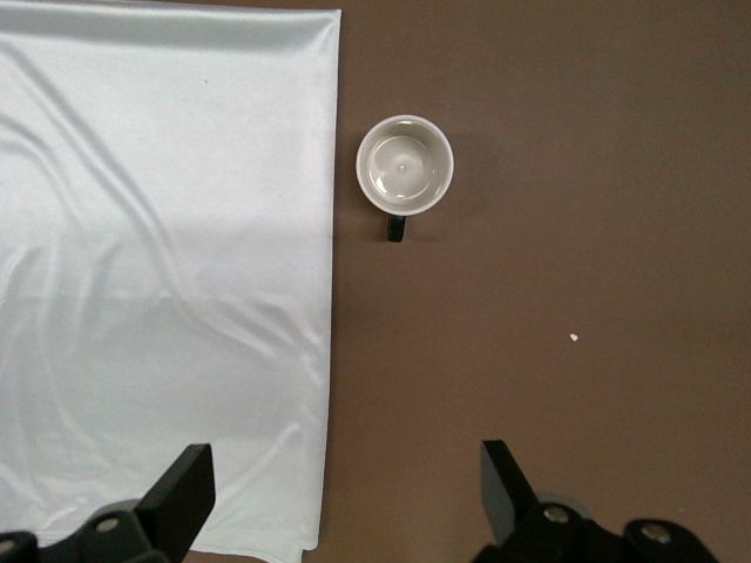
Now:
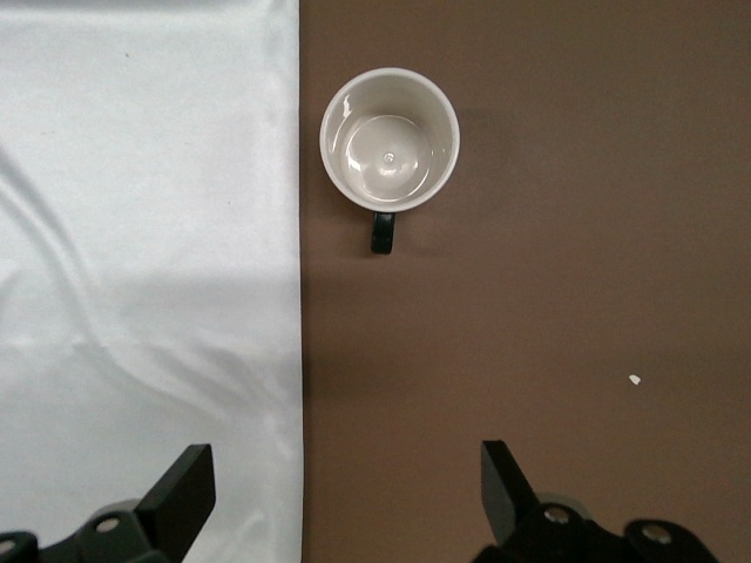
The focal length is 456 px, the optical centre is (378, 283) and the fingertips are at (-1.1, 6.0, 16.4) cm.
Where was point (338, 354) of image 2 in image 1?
[358, 309]
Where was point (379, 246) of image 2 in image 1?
[393, 237]
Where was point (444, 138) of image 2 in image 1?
[442, 164]
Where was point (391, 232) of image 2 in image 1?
[402, 227]
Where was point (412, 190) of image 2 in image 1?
[418, 196]
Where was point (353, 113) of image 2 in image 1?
[377, 137]
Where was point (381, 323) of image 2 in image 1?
[392, 289]
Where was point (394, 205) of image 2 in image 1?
[405, 209]
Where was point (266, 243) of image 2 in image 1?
[308, 228]
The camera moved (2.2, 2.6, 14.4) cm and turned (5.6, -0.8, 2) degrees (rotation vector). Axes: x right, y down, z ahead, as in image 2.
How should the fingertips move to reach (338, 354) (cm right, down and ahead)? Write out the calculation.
Same point in image 1: (358, 309)
Lens distortion: small
Without the rotation = (358, 309) rotated by (-5.6, 0.8, -2) degrees = (366, 355)
Shift in x = 366 - 338 = 28 px
Pixels from centre = 366 - 378 = -12 px
Depth = (focal length * move right - pixels from centre * move ahead) / shift = (456 * 2.2 - (-12) * 14.4) / 28 = (1003.2 - (-172.8)) / 28 = 1176 / 28 = 42.0 cm
Right of the camera = (x - centre x) * depth / focal length = (338 - 378) * 42.0 / 456 = -3.7 cm
Down from the camera = (y - centre y) * depth / focal length = (354 - 283) * 42.0 / 456 = 6.5 cm
From the fingertips = (right, down, depth) - fingertips = (-3.7, 6.5, 42.0) - (-1.1, 6.0, 16.4) = (-2.6, 0.5, 25.6) cm
Between the fingers? no
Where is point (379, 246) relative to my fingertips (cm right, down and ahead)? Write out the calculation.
Same point in image 1: (393, 237)
Lens distortion: small
Without the rotation = (393, 237) rotated by (-5.6, 0.8, -2) degrees = (398, 281)
Shift in y = 281 - 246 = 35 px
Pixels from centre = 281 - 283 = -2 px
Depth = (focal length * move down - pixels from centre * move ahead) / shift = (456 * 2.6 - (-2) * 14.4) / 35 = (1185.6 - (-28.8)) / 35 = 1214.4 / 35 = 34.7 cm
Right of the camera = (x - centre x) * depth / focal length = (379 - 378) * 34.7 / 456 = 0.1 cm
Down from the camera = (y - centre y) * depth / focal length = (246 - 283) * 34.7 / 456 = -2.8 cm
From the fingertips = (right, down, depth) - fingertips = (0.1, -2.8, 34.7) - (-1.1, 6.0, 16.4) = (1.2, -8.8, 18.3) cm
Between the fingers? no
